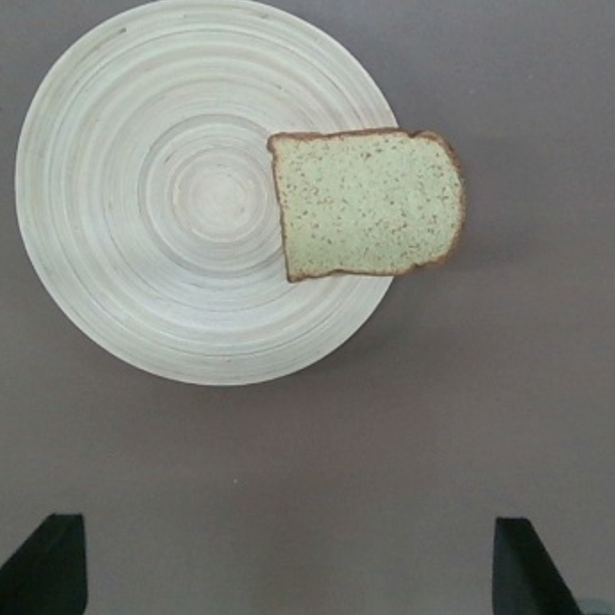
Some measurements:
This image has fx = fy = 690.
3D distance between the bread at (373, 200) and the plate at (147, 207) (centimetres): 18.0
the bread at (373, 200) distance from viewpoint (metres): 0.509
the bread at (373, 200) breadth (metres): 0.138
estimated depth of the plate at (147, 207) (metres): 0.545
